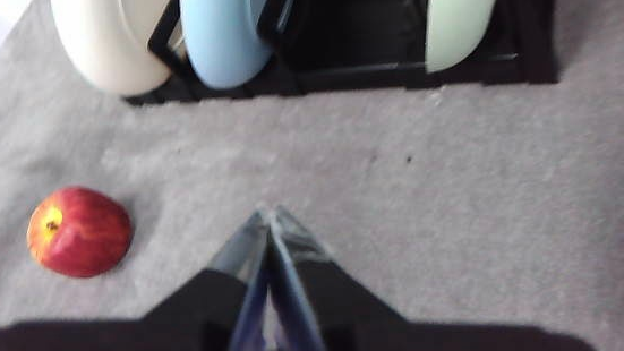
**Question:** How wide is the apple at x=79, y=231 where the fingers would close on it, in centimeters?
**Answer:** Roughly 8.1cm.

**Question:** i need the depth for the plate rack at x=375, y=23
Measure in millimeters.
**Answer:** Roughly 407mm.

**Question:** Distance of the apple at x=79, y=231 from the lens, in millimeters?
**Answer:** Roughly 389mm.

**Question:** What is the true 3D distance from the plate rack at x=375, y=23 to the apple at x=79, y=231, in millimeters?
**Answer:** Roughly 281mm.

